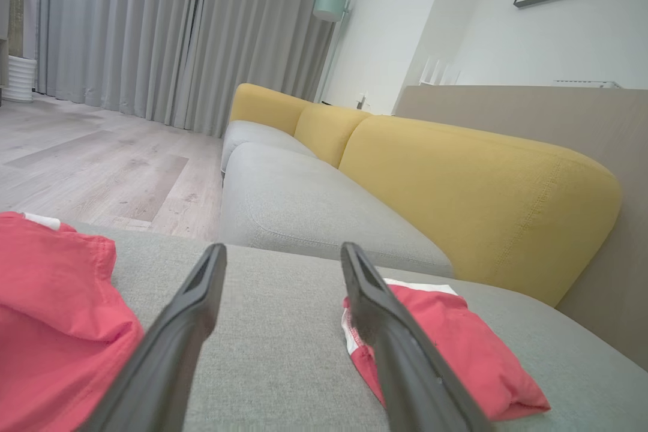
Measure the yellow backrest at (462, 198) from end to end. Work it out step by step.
Physical size ~ 111.4 cm
Edges: (340, 162), (603, 240)
Size in the image = sqrt((603 - 340)**2 + (240 - 162)**2) = 274 px
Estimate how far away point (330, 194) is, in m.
0.87
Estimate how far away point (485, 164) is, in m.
0.78
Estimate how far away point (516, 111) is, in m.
1.05
